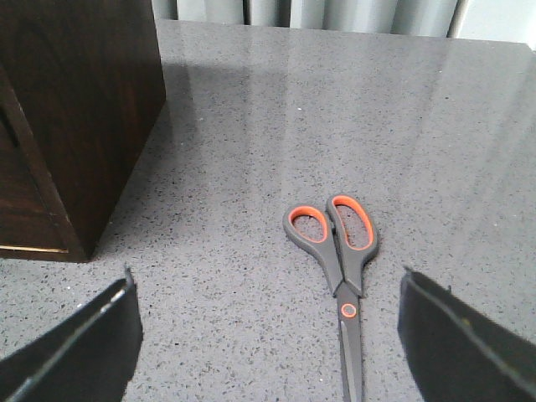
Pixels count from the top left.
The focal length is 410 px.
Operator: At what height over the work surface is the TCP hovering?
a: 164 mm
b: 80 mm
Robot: a
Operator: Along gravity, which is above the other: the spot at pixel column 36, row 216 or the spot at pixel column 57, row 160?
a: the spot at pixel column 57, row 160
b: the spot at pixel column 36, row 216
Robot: a
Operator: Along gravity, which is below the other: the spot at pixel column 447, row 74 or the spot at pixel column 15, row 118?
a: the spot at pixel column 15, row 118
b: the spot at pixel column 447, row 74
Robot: b
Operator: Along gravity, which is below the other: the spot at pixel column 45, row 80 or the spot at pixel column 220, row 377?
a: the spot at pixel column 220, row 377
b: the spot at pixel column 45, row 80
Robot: a
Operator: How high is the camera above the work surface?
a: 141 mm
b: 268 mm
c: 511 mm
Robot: b
